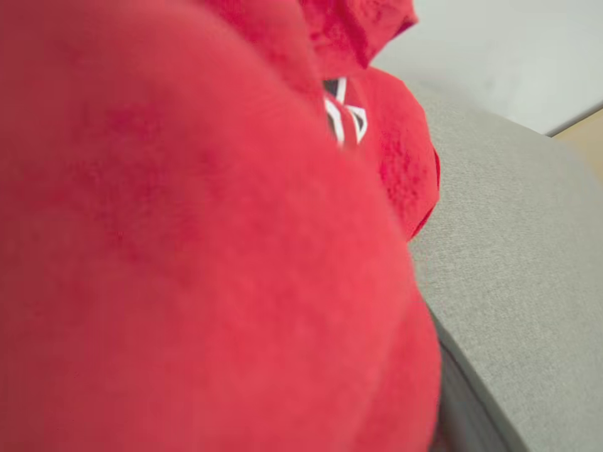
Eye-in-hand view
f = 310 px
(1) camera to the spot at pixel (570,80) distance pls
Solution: Roughly 55.3 cm.
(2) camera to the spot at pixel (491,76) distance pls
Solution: Roughly 55.2 cm.
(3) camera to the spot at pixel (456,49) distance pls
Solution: Roughly 49.3 cm.
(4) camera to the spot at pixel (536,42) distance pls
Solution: Roughly 48.5 cm.
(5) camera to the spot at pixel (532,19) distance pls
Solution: Roughly 45.2 cm.
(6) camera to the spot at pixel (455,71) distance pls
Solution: Roughly 53.5 cm.
